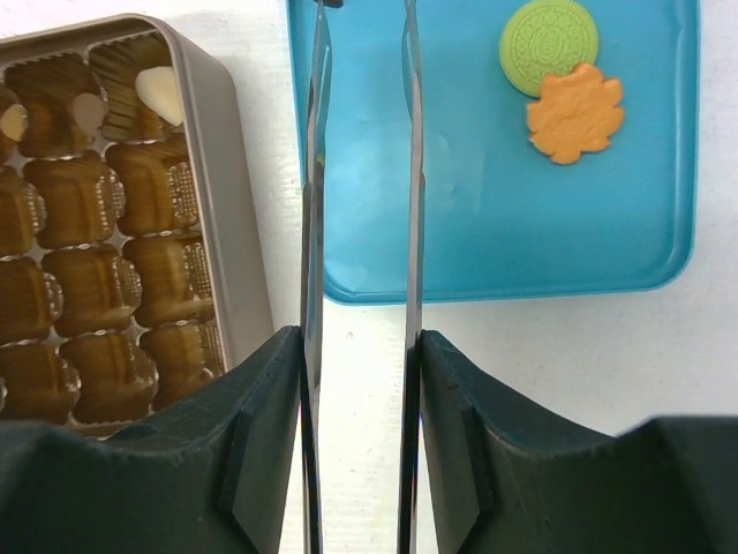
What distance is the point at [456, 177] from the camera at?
9.8 inches
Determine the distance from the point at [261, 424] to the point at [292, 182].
7.6 inches
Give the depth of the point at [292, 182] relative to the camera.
10.3 inches
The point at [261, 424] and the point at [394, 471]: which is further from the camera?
the point at [394, 471]
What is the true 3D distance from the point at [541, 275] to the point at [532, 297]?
0.5 inches
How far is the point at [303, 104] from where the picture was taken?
10.1 inches
